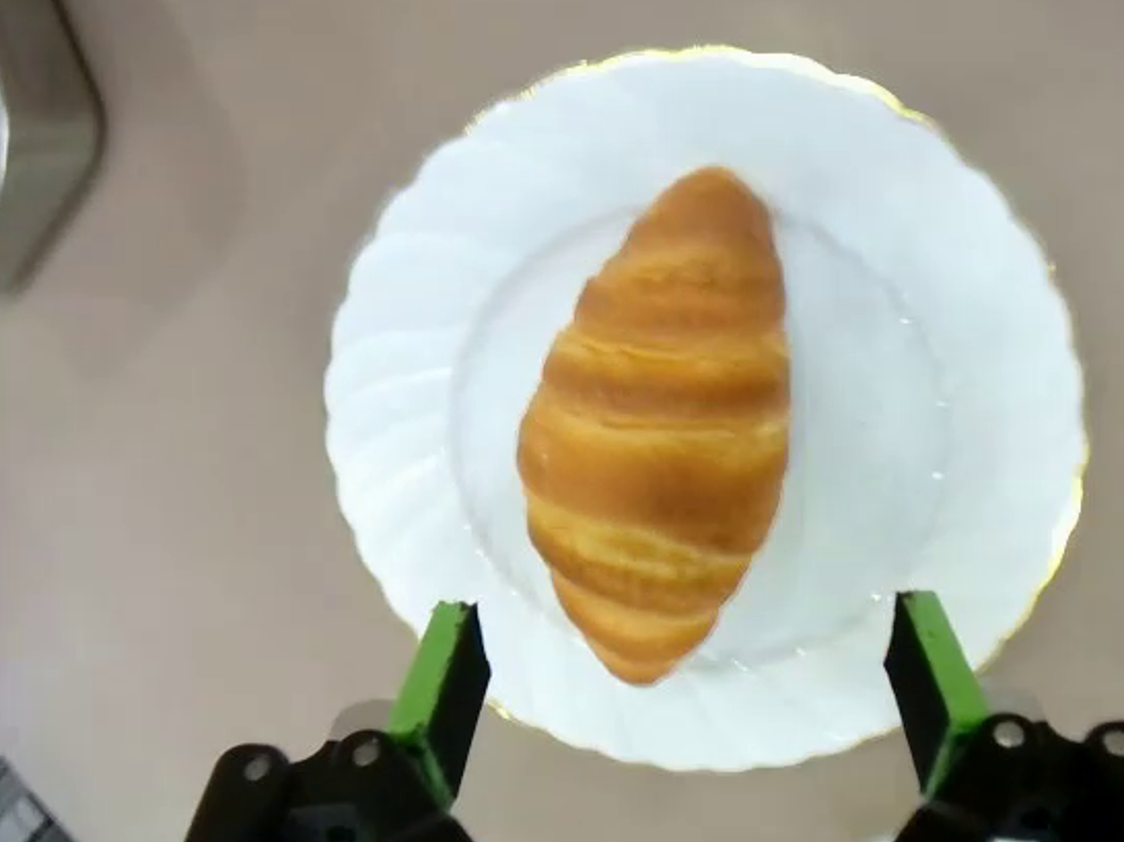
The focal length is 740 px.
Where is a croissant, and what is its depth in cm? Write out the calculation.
Pixel: (655, 429)
Edges: (542, 375), (785, 467)
Apparent span = sqrt((785 - 542)**2 + (467 - 375)**2) = 260 px
Real span ~ 6.2 cm
Depth = focal length * real span / apparent span = 740 * 6.2 / 260 = 17.6 cm
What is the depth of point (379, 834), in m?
0.084
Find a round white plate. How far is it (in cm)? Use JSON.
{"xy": [937, 447], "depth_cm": 19.5}
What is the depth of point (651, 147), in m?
0.178
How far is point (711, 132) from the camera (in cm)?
17.4
